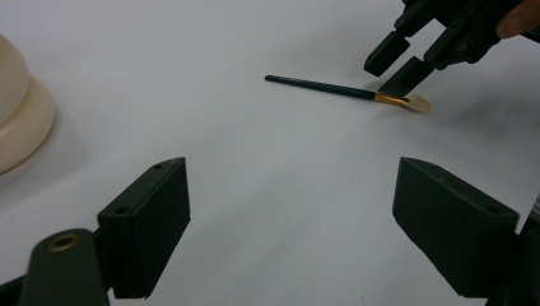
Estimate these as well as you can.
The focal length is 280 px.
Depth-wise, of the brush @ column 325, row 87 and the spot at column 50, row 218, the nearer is the spot at column 50, row 218.
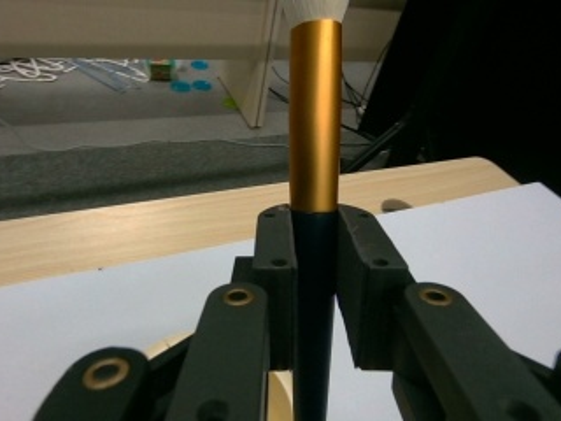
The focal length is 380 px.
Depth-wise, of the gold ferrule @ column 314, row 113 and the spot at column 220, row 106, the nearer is the gold ferrule @ column 314, row 113.
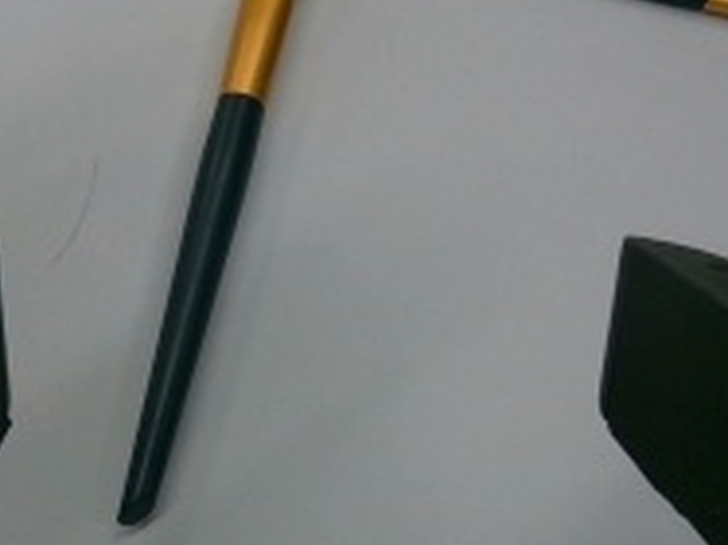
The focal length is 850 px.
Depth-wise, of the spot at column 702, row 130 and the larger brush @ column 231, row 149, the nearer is the larger brush @ column 231, row 149.
